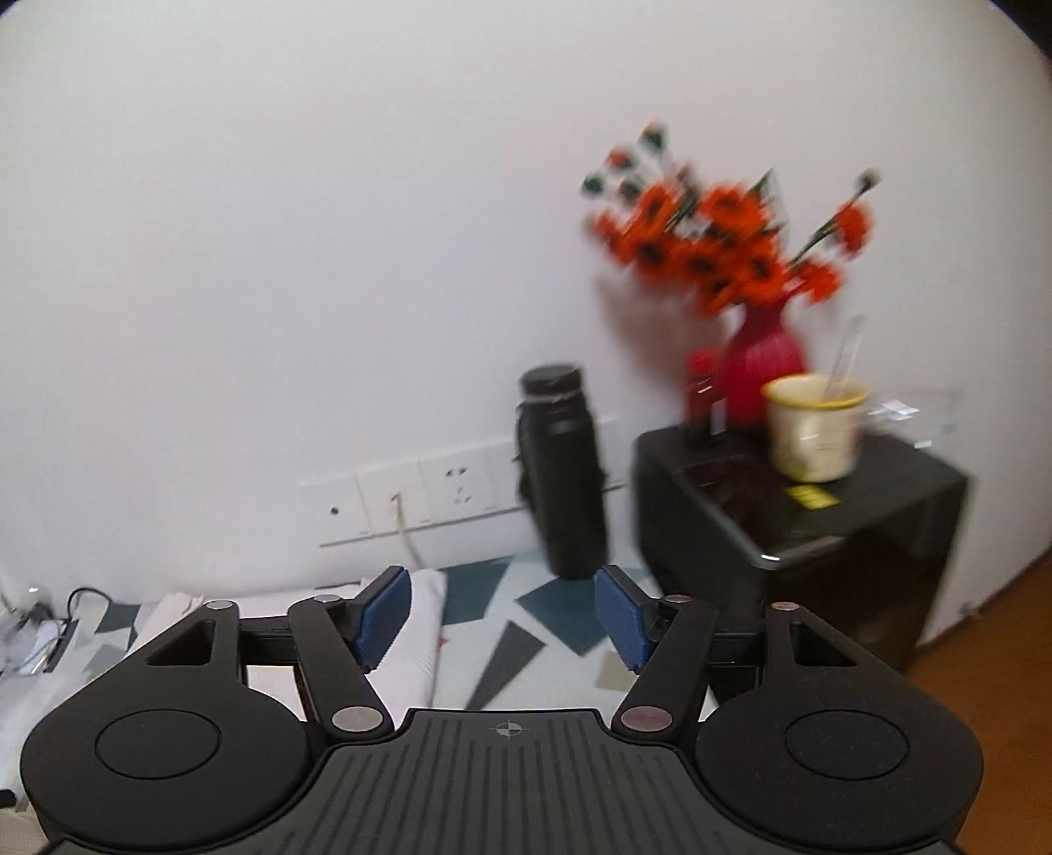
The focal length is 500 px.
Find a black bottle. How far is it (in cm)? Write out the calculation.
Position in the image: (560, 485)
Edge pixels: (522, 474), (600, 470)
Size in the image = sqrt((600 - 522)^2 + (474 - 470)^2) = 78 px
True size: about 9.4 cm
Distance from the camera = focal length * true size / size in the image = 500 * 9.4 / 78 = 60.3 cm
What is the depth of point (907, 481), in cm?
35.9
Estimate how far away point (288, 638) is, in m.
0.082
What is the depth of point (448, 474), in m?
0.635
